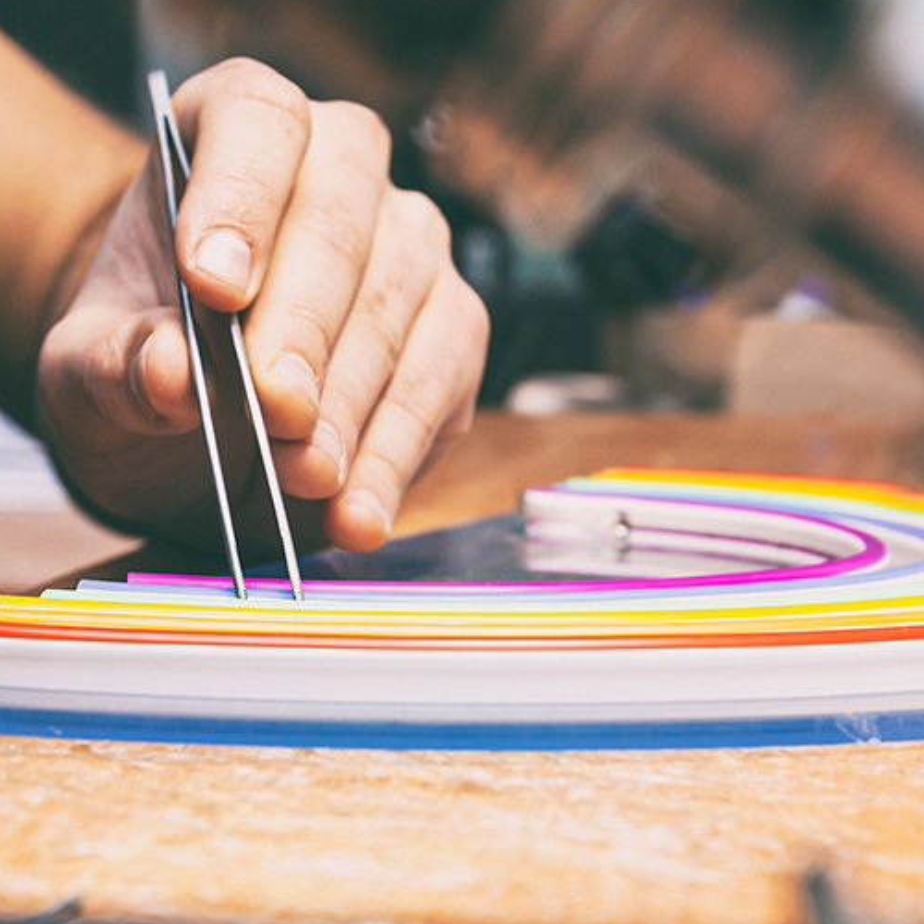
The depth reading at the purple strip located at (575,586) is 44.4cm.
